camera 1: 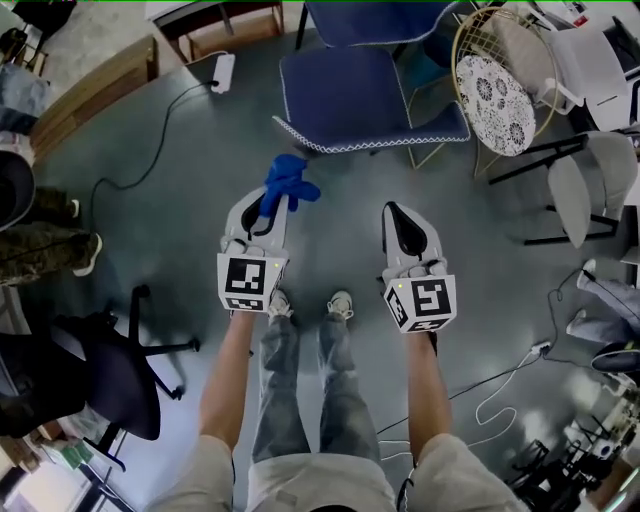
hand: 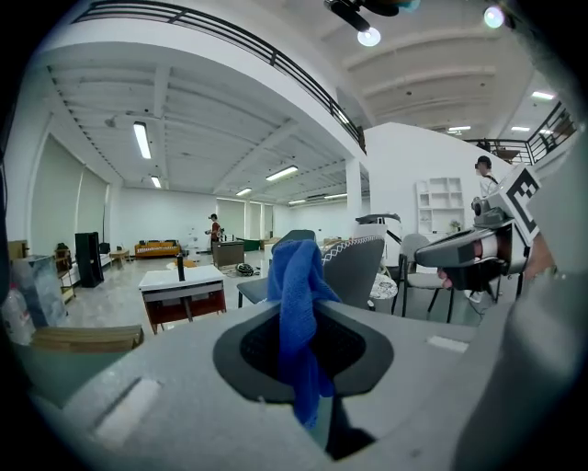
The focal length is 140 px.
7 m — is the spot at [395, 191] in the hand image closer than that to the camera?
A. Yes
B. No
A

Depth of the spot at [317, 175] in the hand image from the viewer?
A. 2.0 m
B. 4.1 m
B

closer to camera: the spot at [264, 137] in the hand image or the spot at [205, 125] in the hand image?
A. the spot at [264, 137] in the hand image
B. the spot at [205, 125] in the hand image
B

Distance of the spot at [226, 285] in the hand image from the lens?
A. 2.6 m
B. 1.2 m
A

